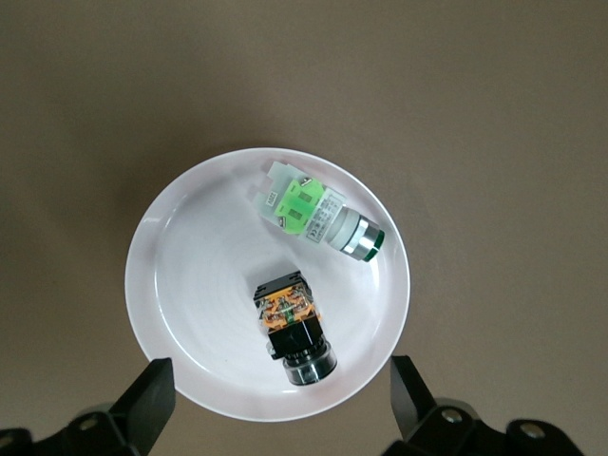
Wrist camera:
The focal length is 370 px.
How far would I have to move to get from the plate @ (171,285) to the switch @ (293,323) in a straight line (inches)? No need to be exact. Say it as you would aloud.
three inches
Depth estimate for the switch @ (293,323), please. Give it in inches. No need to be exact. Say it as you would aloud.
nine inches
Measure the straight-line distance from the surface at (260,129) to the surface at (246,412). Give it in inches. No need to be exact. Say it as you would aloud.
eight inches
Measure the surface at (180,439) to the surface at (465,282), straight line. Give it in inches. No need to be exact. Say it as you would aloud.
nine inches
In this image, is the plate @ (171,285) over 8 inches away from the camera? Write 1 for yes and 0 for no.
1
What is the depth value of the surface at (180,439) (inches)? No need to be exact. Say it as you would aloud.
eleven inches
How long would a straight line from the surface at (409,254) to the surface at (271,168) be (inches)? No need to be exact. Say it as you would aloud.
four inches
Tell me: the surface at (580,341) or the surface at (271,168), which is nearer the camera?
the surface at (271,168)
